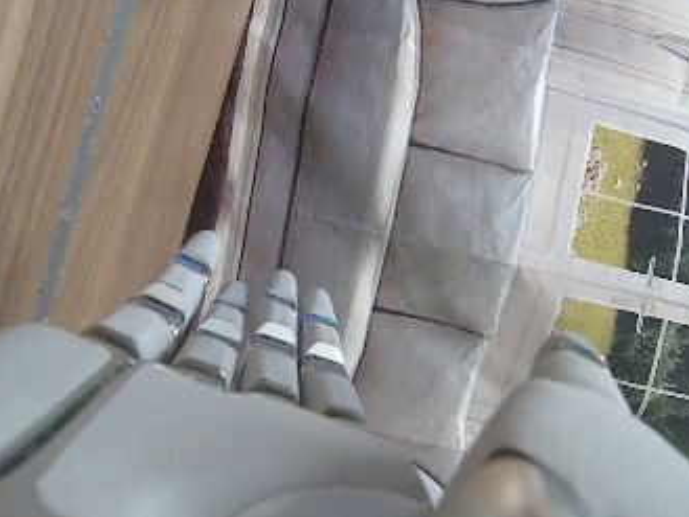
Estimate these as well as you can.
* **depth of the point at (327, 166):** 21.7 in.
* **closer to camera (the point at (687, 53) vs the point at (24, 63)):** The point at (24, 63).
* **the point at (493, 201) z distance from camera:** 21.1 in.
* **camera-to-point at (583, 212) distance:** 21.4 in.
